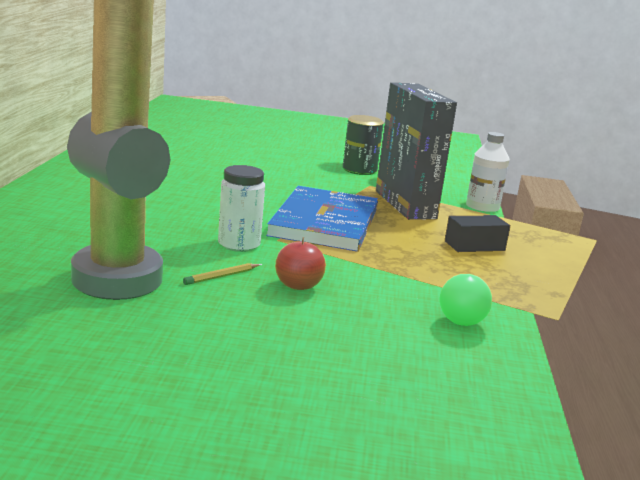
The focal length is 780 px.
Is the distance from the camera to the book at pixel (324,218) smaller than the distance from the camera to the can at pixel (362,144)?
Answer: yes
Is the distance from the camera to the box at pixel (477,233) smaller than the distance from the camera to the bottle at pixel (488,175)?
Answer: yes
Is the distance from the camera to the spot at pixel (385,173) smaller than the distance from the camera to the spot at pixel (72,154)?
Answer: no
